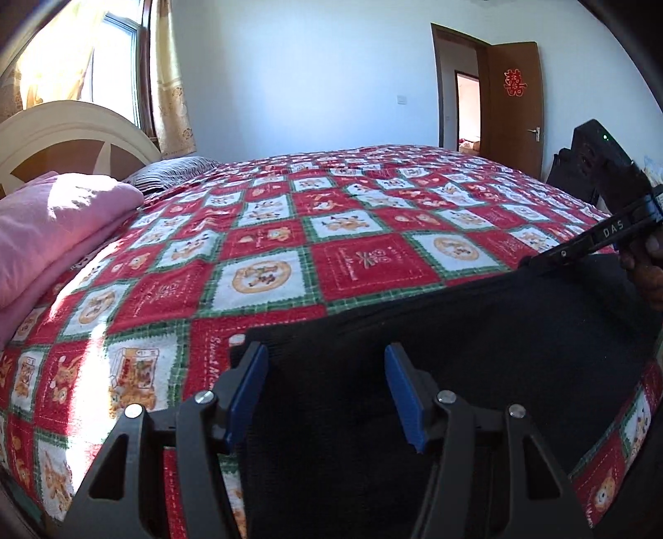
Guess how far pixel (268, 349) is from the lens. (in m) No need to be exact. 0.12 m
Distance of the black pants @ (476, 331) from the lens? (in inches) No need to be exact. 5 in
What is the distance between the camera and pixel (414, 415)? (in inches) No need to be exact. 3 in
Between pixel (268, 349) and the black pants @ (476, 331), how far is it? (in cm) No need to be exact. 13 cm
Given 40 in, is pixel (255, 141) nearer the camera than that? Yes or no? No
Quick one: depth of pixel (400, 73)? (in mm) 1764 mm
